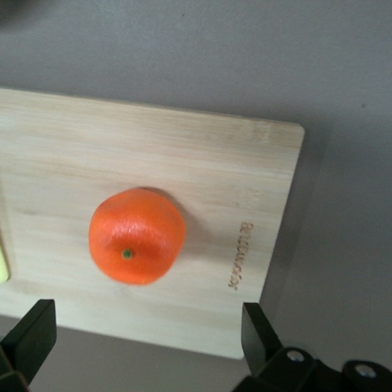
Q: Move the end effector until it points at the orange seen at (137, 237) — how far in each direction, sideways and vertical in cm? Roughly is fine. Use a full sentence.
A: The alignment correction needed for the orange seen at (137, 237) in the gripper's frame is 1cm left and 3cm up.
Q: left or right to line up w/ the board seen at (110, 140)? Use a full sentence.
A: Relative to the gripper, the board seen at (110, 140) is on the left.
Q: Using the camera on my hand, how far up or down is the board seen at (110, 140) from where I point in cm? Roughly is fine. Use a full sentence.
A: The up/down move of the end effector in its own frame that lines it up with the board seen at (110, 140) is 10cm up.
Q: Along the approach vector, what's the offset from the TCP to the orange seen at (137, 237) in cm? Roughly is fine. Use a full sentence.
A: Along where the gripper points, the separation between its tips and the orange seen at (137, 237) is 7cm.
